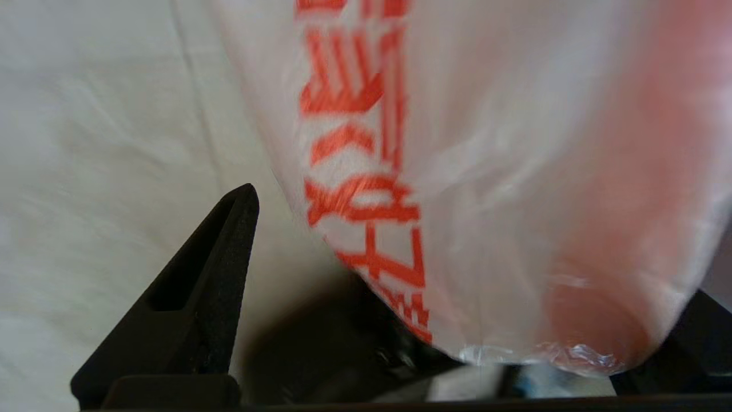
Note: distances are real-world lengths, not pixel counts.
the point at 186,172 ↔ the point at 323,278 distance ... 26.0 centimeters
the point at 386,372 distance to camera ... 38.1 centimeters
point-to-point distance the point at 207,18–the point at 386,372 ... 38.3 centimeters
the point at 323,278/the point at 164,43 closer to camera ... The point at 164,43
